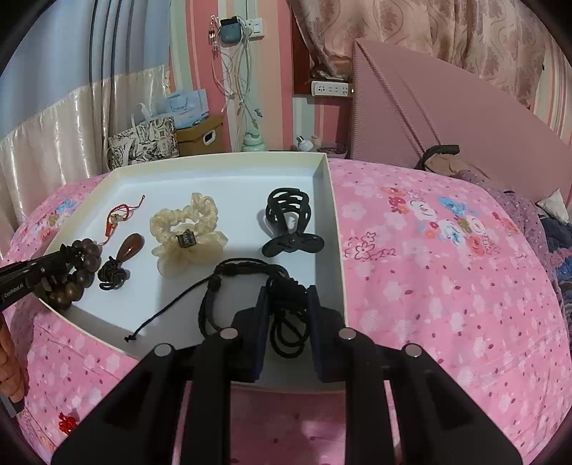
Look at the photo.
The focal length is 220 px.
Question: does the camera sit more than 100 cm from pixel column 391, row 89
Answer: No

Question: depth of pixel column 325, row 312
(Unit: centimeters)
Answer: Somewhere near 9.2 cm.

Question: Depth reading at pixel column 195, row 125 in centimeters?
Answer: 66.4 cm.

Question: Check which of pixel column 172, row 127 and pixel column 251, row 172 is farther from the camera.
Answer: Looks like pixel column 172, row 127.

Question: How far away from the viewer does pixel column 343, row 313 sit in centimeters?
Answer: Around 11.2 cm.

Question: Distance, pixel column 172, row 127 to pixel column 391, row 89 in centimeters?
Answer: roughly 76.4 cm

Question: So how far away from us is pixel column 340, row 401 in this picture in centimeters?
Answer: Estimated at 9.8 cm.

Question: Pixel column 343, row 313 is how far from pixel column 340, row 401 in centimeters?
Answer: They're about 5.6 cm apart.

